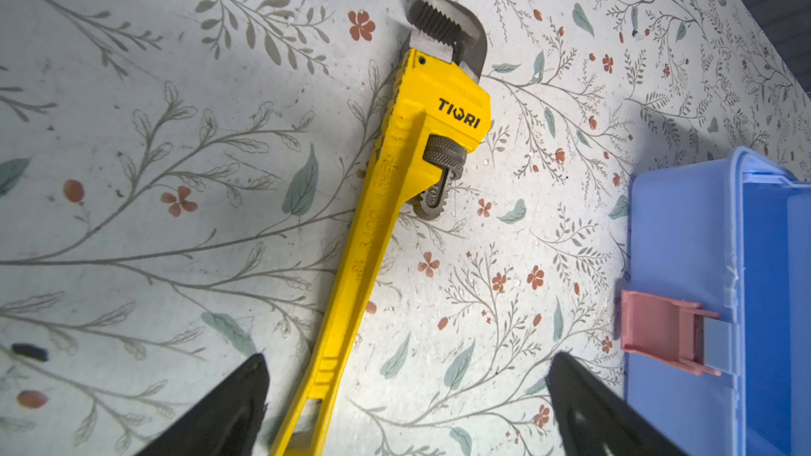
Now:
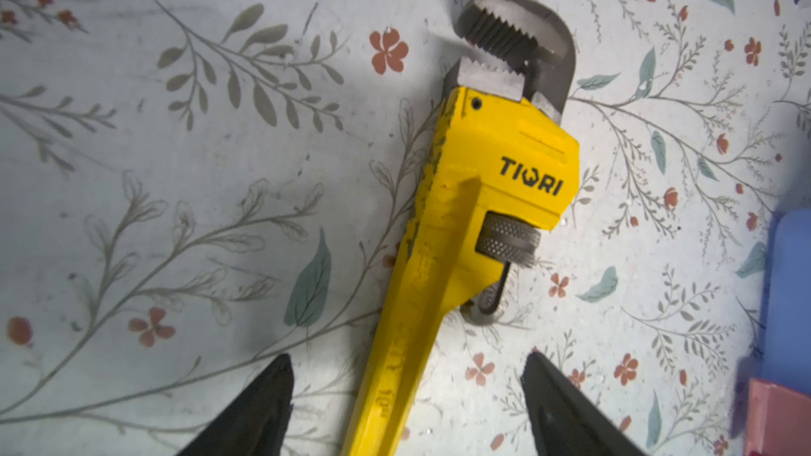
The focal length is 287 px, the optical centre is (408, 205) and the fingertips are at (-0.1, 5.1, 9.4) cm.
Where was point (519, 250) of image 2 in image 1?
[452, 159]
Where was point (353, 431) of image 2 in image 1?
[334, 292]
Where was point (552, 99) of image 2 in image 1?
[472, 67]
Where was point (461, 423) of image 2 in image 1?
[415, 305]
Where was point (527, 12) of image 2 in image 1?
[454, 8]
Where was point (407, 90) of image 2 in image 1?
[374, 54]
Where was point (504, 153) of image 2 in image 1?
[441, 96]
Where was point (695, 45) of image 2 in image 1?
[569, 53]
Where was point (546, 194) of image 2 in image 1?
[469, 126]
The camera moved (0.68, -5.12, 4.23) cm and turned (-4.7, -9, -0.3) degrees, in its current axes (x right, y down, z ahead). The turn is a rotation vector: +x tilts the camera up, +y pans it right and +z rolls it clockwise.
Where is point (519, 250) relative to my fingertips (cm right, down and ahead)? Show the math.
In image 1: (452, 159)
Lens distortion: small
Corrected for the turn = (452, 159) rotated by (4.7, 9, 0.3) degrees = (501, 133)
Disparity in y = 133 − 250 = -117 px
Pixels from centre = 133 − 205 = -72 px
Depth = (focal length × move down − pixels from centre × move ahead) ÷ disparity = (287 × (-5.12) − (-72) × 4.23) ÷ (-117) = (-1469.44 − (-304.56)) ÷ (-117) = -1164.88 ÷ (-117) = 10.0 cm
Right of the camera = (x − centre x) × depth ÷ focal length = (519 − 408) × 10.0 ÷ 287 = 3.9 cm
Down from the camera = (y − centre y) × depth ÷ focal length = (250 − 205) × 10.0 ÷ 287 = 1.6 cm
From the fingertips = (right, down, depth) − fingertips = (3.9, 1.6, 10.0) − (-0.1, 5.1, 9.4) = (4.0, -3.5, 0.6) cm
Is that point where the fingertips would close? no
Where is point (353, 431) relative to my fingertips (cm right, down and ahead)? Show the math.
In image 1: (334, 292)
Lens distortion: small
Corrected for the turn = (334, 292) rotated by (4.7, 9, 0.3) degrees = (381, 265)
Disparity in y = 265 − 431 = -166 px
Pixels from centre = 265 − 205 = 60 px
Depth = (focal length × move down − pixels from centre × move ahead) ÷ disparity = (287 × (-5.12) − 60 × 4.23) ÷ (-166) = (-1469.44 − 253.8) ÷ (-166) = -1723.24 ÷ (-166) = 10.4 cm
Right of the camera ≈ -2.0 cm
Down from the camera ≈ 7.7 cm
From the fingertips = (right, down, depth) − fingertips = (-2.0, 7.7, 10.4) − (-0.1, 5.1, 9.4) = (-1.9, 2.6, 1.0) cm
Is that point where the fingertips would close? no
